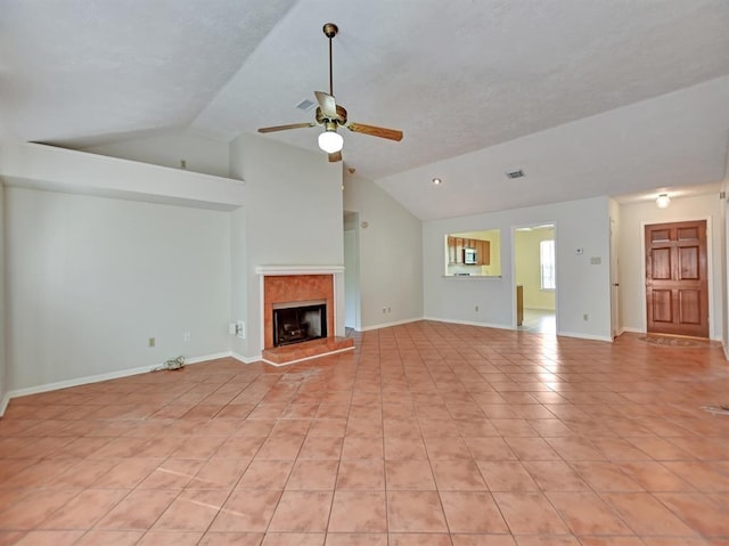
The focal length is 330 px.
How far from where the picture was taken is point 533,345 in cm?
514

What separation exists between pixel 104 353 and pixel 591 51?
570 centimetres

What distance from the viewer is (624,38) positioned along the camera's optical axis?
2.60 metres

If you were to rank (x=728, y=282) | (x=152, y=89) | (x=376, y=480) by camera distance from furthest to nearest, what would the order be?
(x=728, y=282) > (x=152, y=89) > (x=376, y=480)

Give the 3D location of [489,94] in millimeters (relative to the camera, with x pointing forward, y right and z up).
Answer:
(3459, 1319, 1892)

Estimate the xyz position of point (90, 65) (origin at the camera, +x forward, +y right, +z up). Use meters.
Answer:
(2.18, -1.83, 1.38)

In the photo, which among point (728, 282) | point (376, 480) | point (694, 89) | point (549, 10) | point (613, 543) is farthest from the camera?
point (728, 282)

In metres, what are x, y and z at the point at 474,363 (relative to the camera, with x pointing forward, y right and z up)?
(4.26, 1.43, -1.17)

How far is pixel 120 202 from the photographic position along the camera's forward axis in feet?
12.5

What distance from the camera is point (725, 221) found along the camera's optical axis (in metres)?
4.58

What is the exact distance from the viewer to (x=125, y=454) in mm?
2217

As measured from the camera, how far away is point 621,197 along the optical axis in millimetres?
5625

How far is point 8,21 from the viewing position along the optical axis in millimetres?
1630

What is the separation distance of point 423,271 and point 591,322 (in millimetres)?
3469

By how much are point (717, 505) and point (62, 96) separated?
483 centimetres

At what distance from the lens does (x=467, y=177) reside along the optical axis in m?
5.77

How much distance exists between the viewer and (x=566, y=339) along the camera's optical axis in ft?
18.5

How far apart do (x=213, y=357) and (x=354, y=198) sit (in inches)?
148

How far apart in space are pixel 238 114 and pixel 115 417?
329cm

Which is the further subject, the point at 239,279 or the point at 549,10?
the point at 239,279

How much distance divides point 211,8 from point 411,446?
3131 mm

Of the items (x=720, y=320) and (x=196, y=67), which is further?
(x=720, y=320)
